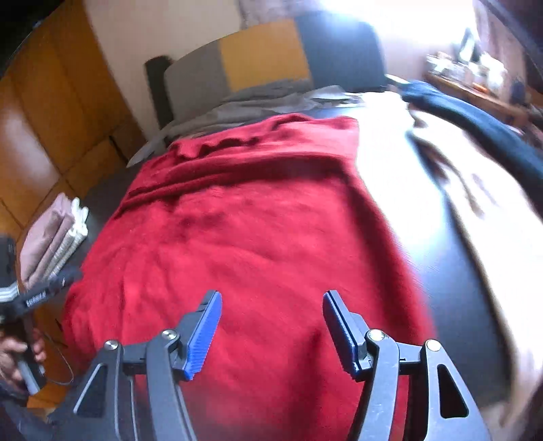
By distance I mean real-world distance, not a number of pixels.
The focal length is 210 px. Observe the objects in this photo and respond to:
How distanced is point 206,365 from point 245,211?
0.147 metres

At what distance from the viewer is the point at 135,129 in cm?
118.1

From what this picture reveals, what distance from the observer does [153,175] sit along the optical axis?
0.328 m

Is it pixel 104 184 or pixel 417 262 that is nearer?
pixel 417 262

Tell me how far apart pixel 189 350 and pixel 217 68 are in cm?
112.0

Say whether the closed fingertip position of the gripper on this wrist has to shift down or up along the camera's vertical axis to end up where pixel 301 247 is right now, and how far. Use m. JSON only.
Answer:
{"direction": "up", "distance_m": 0.029}

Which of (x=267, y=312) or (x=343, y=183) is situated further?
(x=343, y=183)

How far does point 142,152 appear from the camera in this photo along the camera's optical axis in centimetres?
75.8

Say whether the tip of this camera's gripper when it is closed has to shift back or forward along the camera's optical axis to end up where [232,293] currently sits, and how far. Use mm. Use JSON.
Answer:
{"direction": "forward", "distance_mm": 25}

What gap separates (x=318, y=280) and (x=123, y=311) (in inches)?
7.58

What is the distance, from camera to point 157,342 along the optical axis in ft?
0.225

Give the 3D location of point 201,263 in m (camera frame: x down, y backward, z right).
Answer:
(0.023, -0.180, -0.062)

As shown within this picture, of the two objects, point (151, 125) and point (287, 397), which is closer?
point (287, 397)

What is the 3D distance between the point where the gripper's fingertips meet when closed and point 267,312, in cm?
1.8

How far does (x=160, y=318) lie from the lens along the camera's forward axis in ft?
0.502

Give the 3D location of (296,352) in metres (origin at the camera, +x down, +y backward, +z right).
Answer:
(0.072, -0.117, 0.016)

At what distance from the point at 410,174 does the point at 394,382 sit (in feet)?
0.793

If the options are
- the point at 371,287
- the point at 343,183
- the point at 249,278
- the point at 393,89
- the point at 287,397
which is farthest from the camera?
the point at 393,89

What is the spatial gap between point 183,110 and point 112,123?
0.609 metres

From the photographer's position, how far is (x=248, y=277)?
0.161 metres

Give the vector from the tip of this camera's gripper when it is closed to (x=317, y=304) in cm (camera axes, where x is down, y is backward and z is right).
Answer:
(0.9, -0.5, 3.1)

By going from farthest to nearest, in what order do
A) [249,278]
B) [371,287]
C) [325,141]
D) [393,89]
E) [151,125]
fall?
[151,125], [393,89], [325,141], [249,278], [371,287]

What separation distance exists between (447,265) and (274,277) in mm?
146

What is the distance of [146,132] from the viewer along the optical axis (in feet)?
4.174

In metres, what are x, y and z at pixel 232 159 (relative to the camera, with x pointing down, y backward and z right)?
(-0.099, -0.251, -0.048)

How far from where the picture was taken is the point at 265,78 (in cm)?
75.3

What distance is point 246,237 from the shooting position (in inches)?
7.34
